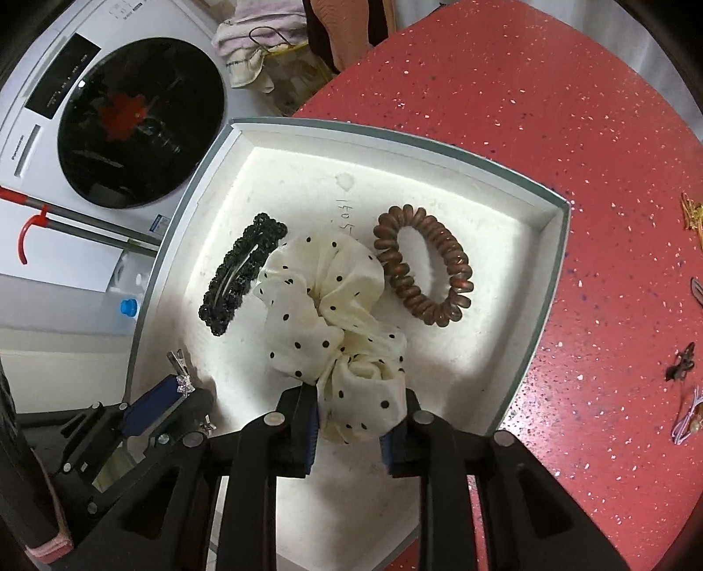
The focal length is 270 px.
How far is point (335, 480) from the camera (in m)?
0.13
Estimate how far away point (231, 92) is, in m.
0.56
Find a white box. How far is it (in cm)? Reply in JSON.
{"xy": [549, 281], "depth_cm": 9.0}
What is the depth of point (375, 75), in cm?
15.9
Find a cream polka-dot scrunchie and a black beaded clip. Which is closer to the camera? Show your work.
Cream polka-dot scrunchie: at (334, 316), depth ≈ 10.6 cm
Black beaded clip: at (242, 272), depth ≈ 15.6 cm
Depths: 10.6 < 15.6
Answer: cream polka-dot scrunchie
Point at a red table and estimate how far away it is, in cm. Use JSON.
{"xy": [527, 110], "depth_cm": 12.4}
